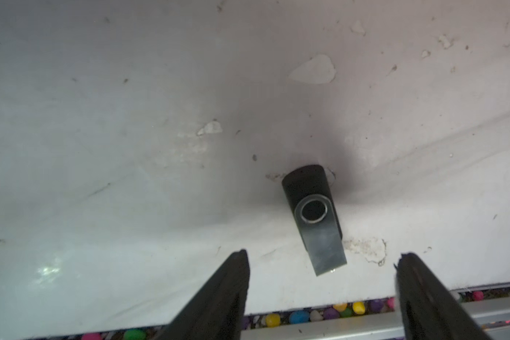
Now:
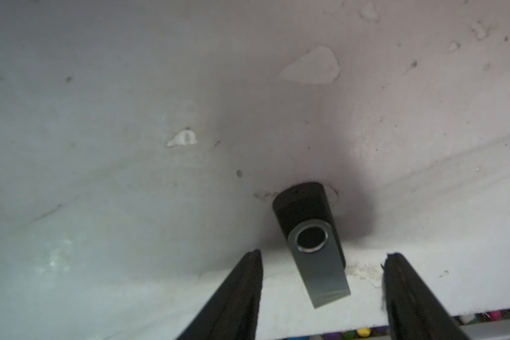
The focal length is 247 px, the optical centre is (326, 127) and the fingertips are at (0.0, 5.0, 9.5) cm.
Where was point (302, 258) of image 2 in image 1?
[306, 229]
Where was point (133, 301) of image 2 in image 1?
[162, 270]
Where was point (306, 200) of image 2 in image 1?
[309, 178]
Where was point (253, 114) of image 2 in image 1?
[267, 108]
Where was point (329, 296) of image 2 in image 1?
[329, 264]
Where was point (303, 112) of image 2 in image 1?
[306, 107]
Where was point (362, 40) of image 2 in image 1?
[353, 49]
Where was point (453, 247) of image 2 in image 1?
[434, 224]
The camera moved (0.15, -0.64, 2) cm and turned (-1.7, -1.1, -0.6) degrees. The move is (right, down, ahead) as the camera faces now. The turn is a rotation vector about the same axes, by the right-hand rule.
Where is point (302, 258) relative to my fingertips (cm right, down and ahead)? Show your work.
Match in image 1: (306, 229)
Lens distortion: small
Corrected for the turn = (306, 229) rotated by (1.7, 1.1, 0.6) degrees = (310, 220)
Shift in y = 220 - 258 = -38 px
Pixels from centre = 220 - 127 = 93 px
Depth = (focal length × move down - pixels from centre × move ahead) / shift = (247 × (-0.64) - 93 × 2) / (-38) = (-158.08 - 186) / (-38) = -344.08 / (-38) = 9.1 cm
Right of the camera ≈ -0.9 cm
Down from the camera ≈ 4.5 cm
Offset = (right, down, depth) - fingertips = (-0.9, 4.5, 9.1) - (0.0, 5.0, 9.5) = (-0.9, -0.5, -0.4) cm
Would closing now pinch that exact spot? yes
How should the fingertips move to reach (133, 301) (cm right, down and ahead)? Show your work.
Match in image 1: (162, 270)
Lens distortion: small
Corrected for the turn = (162, 270) rotated by (1.7, 1.1, 0.6) degrees = (170, 257)
Shift in y = 257 - 301 = -44 px
Pixels from centre = 257 - 127 = 130 px
Depth = (focal length × move down - pixels from centre × move ahead) / shift = (247 × (-0.64) - 130 × 2) / (-44) = (-158.08 - 260) / (-44) = -418.08 / (-44) = 9.5 cm
Right of the camera ≈ -7.4 cm
Down from the camera ≈ 6.3 cm
Offset = (right, down, depth) - fingertips = (-7.4, 6.3, 9.5) - (0.0, 5.0, 9.5) = (-7.4, 1.3, 0.0) cm
Would closing now pinch that exact spot? no
